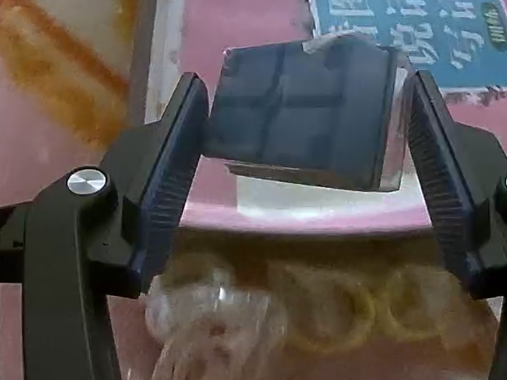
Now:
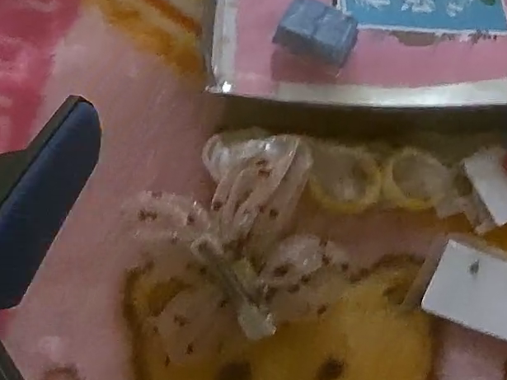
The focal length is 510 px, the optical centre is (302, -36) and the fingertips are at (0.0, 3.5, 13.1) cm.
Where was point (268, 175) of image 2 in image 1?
[227, 356]
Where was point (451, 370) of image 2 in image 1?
out of view
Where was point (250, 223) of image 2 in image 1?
out of view
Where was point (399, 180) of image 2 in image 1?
[397, 309]
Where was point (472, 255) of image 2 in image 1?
out of view
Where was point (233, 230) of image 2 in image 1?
out of view
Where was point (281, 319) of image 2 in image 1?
out of view
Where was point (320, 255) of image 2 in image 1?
out of view
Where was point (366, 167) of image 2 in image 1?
[354, 295]
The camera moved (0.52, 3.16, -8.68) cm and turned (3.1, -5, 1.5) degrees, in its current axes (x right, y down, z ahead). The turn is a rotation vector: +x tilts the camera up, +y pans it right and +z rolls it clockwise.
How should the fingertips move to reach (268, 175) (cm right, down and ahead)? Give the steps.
In image 1: (227, 356)
Lens distortion: too large to triangulate
Depth ≈ 19.5 cm
Right of the camera ≈ -1.4 cm
Down from the camera ≈ 8.6 cm
From the fingertips = (right, down, depth) - fingertips = (-1.4, 8.6, 19.5) - (0.0, 3.5, 13.1) = (-1.4, 5.1, 6.4) cm
If I closed now, would that point be between the fingertips? no
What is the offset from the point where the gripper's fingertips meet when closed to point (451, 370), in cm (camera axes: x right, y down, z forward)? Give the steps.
In image 1: out of view, so can't triangulate
Depth ≈ 17.0 cm
Right of the camera ≈ 6.8 cm
Down from the camera ≈ 18.6 cm
From the fingertips = (right, down, depth) - fingertips = (6.8, 18.6, 17.0) - (0.0, 3.5, 13.1) = (6.8, 15.1, 3.9) cm
If I closed now, would that point be between the fingertips? no
